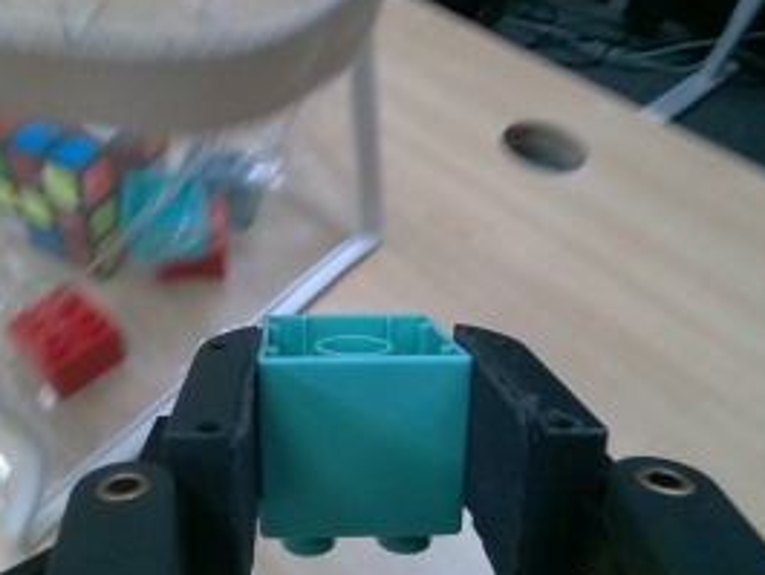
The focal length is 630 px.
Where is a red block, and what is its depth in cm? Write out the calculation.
Position in the image: (64, 336)
Endpoints: (43, 300), (95, 377)
Apparent size = √((95 - 43)² + (377 - 300)²) = 93 px
Actual size ≈ 3.5 cm
Distance from the camera = focal length × actual size / apparent size = 630 × 3.5 / 93 = 23.7 cm
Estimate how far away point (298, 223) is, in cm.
30.8
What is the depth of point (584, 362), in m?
0.270
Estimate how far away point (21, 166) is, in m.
0.244
